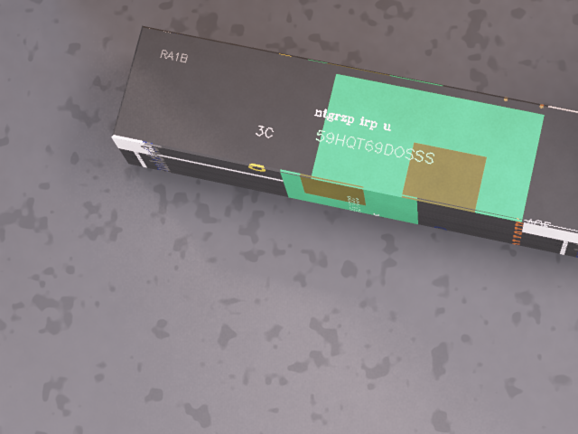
Could you check if the spot at pixel column 433, row 222 is closer to the camera than 100 centimetres?
yes
Say how far the spot at pixel column 557, row 405 is from the spot at pixel column 259, row 79. Use cm. Roughly is fine.
approx 16 centimetres
From where this photo was taken, how far away is the spot at pixel column 427, row 236, in cm? Roughly is fine.
Looks like 61 centimetres.
what is distance of the spot at pixel column 449, row 297 to the camera
Use cm. Roughly is fine.
I'd estimate 61 centimetres.
